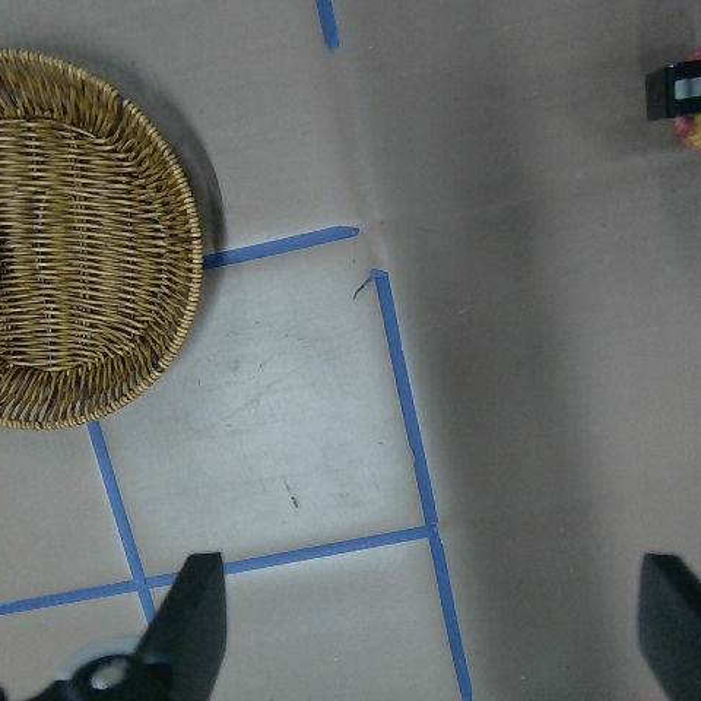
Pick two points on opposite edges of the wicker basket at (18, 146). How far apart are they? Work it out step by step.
True size ≈ 24.4 cm
Opposite edges: (46, 57), (46, 428)
Size in pixels = 428 - 57 = 371 px
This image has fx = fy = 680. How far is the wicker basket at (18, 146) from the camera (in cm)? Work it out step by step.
Depth = focal length · true size / size in pixels = 680 · 24.4 / 371 = 44.7 cm
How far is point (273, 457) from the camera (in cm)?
50.9
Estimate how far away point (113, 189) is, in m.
0.470
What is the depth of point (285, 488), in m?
0.514
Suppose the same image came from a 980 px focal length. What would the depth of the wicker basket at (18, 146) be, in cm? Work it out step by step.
Depth = focal length · true size / size in pixels = 980 · 24.4 / 371 = 64.5 cm
